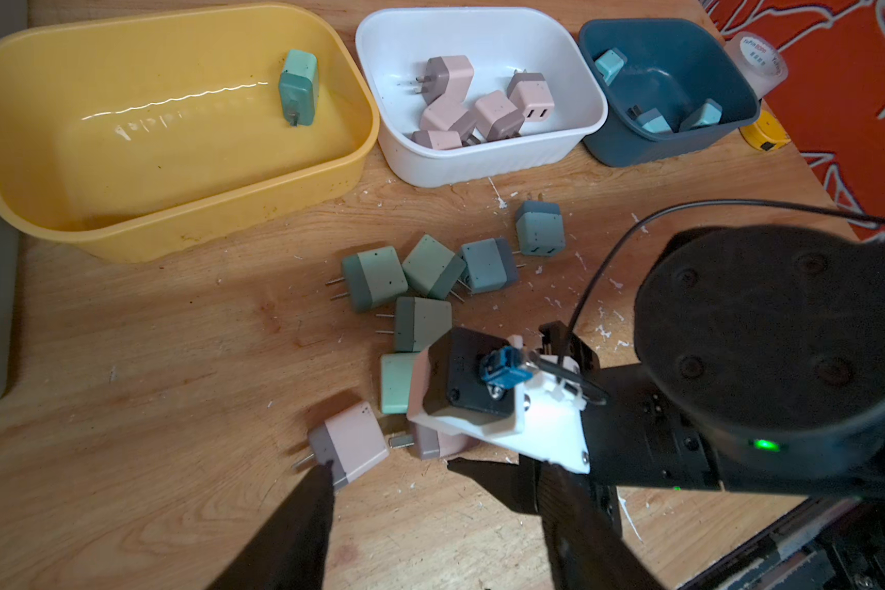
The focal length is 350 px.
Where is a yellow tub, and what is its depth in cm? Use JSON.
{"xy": [173, 236], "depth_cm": 24.5}
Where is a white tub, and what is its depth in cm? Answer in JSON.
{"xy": [484, 166], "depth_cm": 33.8}
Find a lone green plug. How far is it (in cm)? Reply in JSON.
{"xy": [299, 87], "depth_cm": 30.3}
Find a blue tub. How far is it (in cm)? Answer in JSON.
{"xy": [645, 150], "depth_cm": 38.0}
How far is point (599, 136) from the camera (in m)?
0.391
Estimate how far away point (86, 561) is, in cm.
20.4
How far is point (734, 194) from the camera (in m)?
0.465
